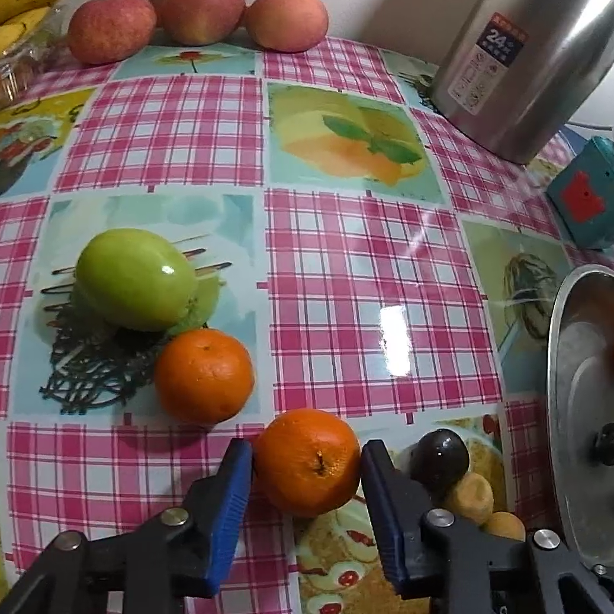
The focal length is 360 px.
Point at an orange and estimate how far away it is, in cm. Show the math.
Position in the image: (307, 452)
Opposite edges: (307, 408), (307, 517)
Size in pixels = 517 - 408 = 109 px
True size ~ 3.8 cm
Depth = focal length * true size / size in pixels = 360 * 3.8 / 109 = 12.6 cm
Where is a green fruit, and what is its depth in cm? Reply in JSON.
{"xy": [133, 279], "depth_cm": 12.1}
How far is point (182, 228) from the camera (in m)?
0.166
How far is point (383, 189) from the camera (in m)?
0.203
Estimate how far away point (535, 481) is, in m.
0.166
